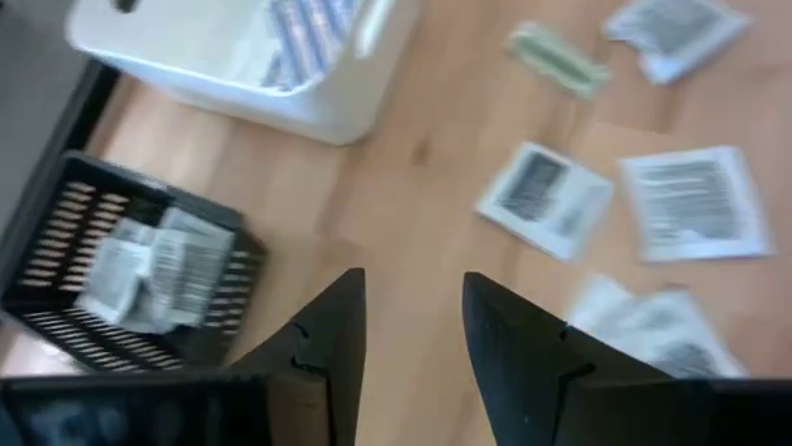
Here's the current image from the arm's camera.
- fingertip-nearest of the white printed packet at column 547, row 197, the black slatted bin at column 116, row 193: the white printed packet
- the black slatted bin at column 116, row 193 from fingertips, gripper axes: left 19.9 cm, down 3.3 cm and forward 19.1 cm
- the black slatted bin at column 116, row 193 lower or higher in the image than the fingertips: higher
